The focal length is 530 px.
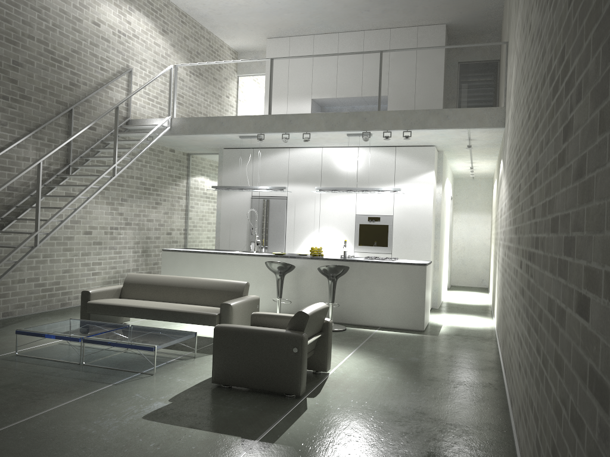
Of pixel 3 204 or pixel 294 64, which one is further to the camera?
pixel 294 64

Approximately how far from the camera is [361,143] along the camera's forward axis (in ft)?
31.2

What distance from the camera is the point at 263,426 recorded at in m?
3.72

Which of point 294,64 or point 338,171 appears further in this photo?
point 294,64

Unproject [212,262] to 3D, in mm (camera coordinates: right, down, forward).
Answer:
(-1519, 552, 8663)

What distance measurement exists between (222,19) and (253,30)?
829 millimetres

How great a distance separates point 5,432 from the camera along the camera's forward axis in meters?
3.46

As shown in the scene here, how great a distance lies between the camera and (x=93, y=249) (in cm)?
896

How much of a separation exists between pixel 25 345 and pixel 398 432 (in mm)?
4319

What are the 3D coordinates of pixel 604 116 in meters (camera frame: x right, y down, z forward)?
(0.79, -0.30, 1.39)

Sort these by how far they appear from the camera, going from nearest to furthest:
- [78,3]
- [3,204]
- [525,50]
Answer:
[525,50] < [3,204] < [78,3]

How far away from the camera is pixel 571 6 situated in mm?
2010

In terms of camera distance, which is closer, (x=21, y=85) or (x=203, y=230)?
(x=21, y=85)

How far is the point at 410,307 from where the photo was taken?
25.1 feet

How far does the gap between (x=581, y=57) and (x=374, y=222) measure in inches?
315

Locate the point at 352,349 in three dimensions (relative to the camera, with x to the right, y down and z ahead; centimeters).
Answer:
(57, 144, 628)

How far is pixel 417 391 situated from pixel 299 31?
384 inches

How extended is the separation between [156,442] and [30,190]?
558 cm

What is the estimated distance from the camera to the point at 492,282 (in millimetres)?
10674

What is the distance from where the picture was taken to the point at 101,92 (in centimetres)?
901

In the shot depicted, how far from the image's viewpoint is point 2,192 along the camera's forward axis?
721 centimetres

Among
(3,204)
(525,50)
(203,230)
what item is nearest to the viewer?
(525,50)

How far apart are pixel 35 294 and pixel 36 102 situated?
111 inches
